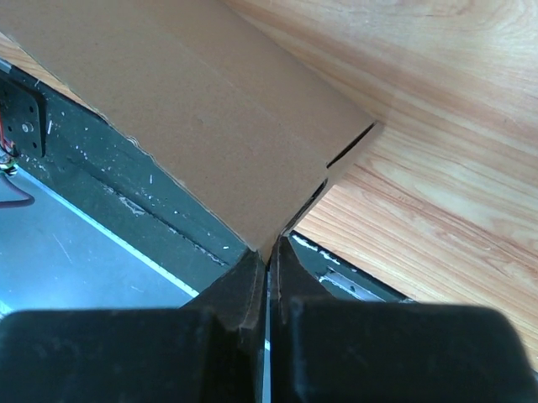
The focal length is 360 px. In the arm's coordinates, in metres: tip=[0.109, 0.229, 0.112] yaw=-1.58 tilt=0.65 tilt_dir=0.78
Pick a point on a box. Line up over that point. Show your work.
Box: at (255, 134)
Where the gripper would land: (336, 167)
Error right in the image ≈ -0.006 m
Error up in the image ≈ 0.041 m
Image right, in the arm's axes = (cos(yaw), sin(yaw)) = (cos(-1.58), sin(-1.58)) = (-0.009, -1.000)
Image up, in the arm's axes = (-sin(yaw), cos(yaw)) = (1.000, -0.009)
Move = error right * image right + error up * image up = -0.006 * (-0.009, -1.000) + 0.041 * (1.000, -0.009) = (0.041, 0.006) m
New position = tip + move = (0.109, 0.229) + (0.041, 0.006) = (0.150, 0.235) m
Length of the move = sqrt(0.041^2 + 0.006^2) = 0.041 m
Lined up before the move (within 0.02 m)? 0.041 >= 0.02, so no
